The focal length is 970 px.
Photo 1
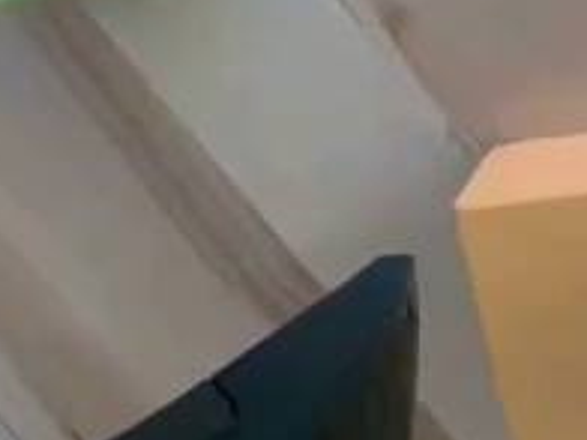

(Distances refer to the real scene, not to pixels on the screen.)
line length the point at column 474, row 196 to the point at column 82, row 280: 9.3 cm
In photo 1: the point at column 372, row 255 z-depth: 17.2 cm
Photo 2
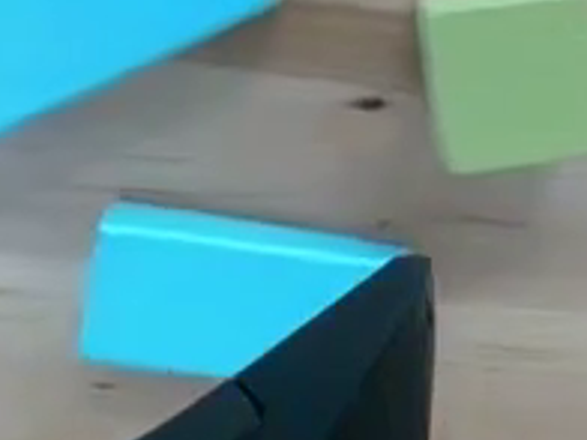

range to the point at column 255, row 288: 19.9 cm
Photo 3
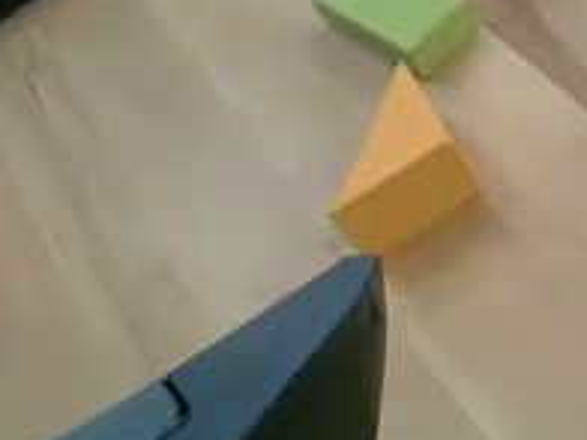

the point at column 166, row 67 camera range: 41.9 cm
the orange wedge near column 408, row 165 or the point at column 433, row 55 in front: the orange wedge near column 408, row 165
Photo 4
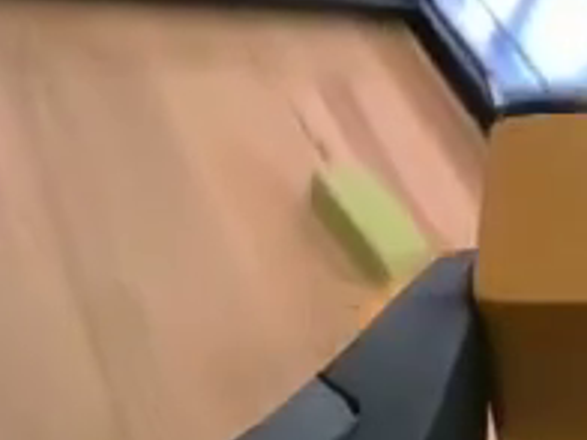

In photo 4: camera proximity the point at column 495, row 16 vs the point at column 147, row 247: the point at column 147, row 247
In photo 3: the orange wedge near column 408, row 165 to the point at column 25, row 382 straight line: 15.2 cm
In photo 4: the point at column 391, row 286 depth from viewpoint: 45.5 cm
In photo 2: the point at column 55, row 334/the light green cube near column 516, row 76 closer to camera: the light green cube near column 516, row 76
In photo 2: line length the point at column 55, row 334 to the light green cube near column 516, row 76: 11.3 cm
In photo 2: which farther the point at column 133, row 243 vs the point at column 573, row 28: the point at column 133, row 243
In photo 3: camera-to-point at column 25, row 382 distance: 35.5 cm
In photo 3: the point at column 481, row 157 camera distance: 31.3 cm
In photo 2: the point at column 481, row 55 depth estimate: 16.8 cm
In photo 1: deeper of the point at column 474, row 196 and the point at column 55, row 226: the point at column 55, row 226
